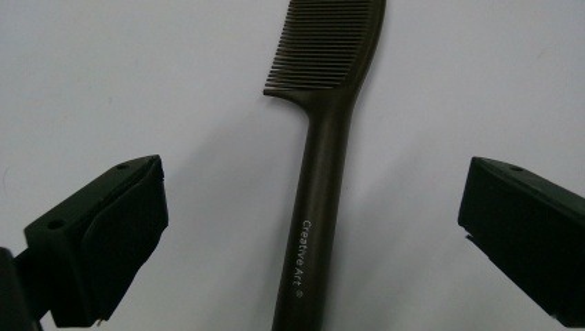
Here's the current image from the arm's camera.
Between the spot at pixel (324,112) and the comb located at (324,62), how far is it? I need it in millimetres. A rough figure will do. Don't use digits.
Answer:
twenty-seven millimetres
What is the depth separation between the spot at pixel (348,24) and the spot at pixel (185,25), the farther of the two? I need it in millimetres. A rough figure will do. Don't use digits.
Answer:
twenty-four millimetres
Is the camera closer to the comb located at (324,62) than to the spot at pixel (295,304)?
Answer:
no
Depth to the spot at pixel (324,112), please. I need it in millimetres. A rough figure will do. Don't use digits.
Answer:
one hundred thirty-five millimetres
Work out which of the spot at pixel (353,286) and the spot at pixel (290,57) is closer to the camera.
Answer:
the spot at pixel (353,286)
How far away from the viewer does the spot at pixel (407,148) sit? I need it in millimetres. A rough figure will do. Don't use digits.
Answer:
one hundred thirty-six millimetres
